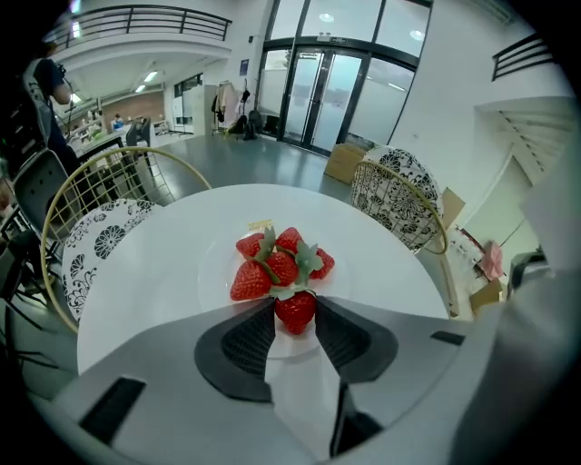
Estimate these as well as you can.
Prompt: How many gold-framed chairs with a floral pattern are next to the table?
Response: There are two gold-framed floral chairs next to the table.

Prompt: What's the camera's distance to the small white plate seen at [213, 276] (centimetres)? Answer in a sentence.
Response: Along the camera's viewing axis, the small white plate seen at [213, 276] is 11.8 centimetres out.

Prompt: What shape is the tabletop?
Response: The tabletop is round.

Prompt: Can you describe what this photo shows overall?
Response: A gripper is reaching over a round white table with red strawberries on a white plate. Chairs with gold frames and black-and-white floral patterns stand beside the table. Behind them is a bright, high-ceilinged room with tall glass doors and an upper level with railings.

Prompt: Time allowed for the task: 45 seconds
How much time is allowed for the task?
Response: The time allowed is 45 seconds.

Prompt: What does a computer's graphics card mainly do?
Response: A graphics card mainly produces the images that are shown on the screen.

